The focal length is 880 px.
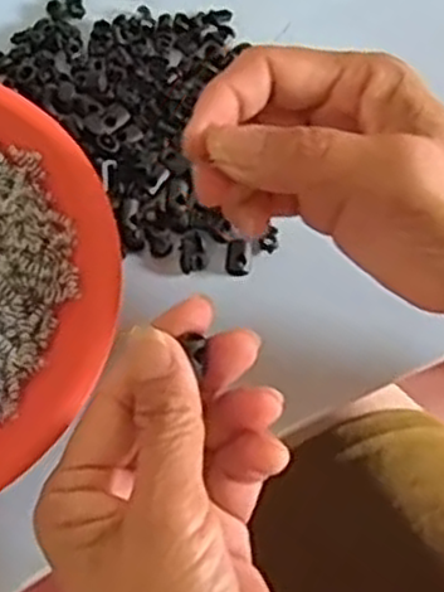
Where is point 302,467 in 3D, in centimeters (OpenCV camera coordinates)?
(4.1, 9.1, 50.9)

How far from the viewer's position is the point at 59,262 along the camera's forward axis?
36.8 cm

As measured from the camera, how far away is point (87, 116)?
405mm

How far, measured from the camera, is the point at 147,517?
259 mm

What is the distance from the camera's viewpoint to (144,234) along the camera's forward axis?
0.391 m

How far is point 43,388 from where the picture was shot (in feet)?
1.140

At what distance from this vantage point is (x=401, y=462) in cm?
50.9

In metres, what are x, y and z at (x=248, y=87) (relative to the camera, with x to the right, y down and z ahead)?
(0.009, -0.072, 0.300)

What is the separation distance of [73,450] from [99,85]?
0.619ft

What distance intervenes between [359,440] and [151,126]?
0.216 m

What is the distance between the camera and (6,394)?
1.149ft

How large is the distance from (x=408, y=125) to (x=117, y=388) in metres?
0.129

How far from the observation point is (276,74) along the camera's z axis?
30.4cm

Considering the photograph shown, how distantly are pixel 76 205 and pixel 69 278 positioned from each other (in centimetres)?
3.2

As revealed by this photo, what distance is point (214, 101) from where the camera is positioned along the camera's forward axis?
0.294m

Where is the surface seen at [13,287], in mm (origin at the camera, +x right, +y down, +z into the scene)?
(-86, -3, 358)

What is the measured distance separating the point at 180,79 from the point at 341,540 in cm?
25.9

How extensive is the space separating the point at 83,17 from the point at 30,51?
35 mm
